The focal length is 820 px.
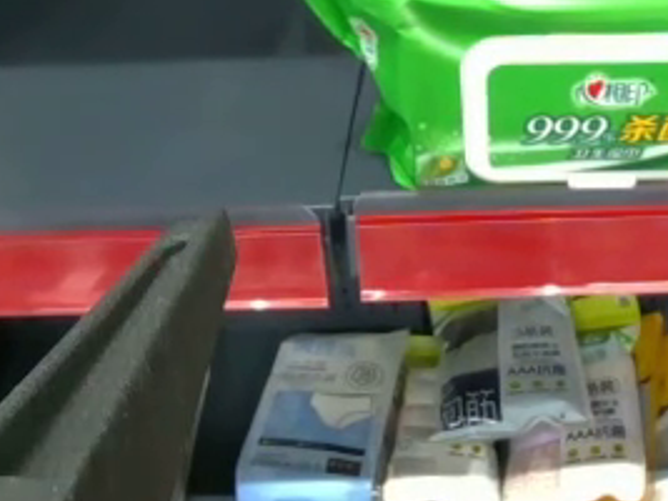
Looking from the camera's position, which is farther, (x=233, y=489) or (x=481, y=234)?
(x=233, y=489)

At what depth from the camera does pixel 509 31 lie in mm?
306

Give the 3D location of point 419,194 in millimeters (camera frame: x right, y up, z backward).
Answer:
(40, 26, -377)

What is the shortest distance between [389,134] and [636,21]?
13.7 cm

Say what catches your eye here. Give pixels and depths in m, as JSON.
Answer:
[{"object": "green wipes pack", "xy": [594, 41], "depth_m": 0.304}]

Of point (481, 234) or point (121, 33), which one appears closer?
point (481, 234)

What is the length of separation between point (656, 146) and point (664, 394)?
482 mm

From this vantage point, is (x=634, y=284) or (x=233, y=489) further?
(x=233, y=489)

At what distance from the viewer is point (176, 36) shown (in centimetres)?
53.0

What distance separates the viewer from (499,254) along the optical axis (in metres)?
0.375

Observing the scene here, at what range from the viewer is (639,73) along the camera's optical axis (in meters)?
0.310

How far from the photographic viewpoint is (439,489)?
2.377 feet

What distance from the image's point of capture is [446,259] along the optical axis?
14.90 inches

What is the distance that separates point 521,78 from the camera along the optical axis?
31.7 cm

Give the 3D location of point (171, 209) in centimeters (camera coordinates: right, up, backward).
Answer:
(-7.3, 1.9, -40.1)

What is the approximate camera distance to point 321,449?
0.737 m

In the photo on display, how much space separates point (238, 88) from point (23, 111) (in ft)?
0.384

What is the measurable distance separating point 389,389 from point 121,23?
385 millimetres
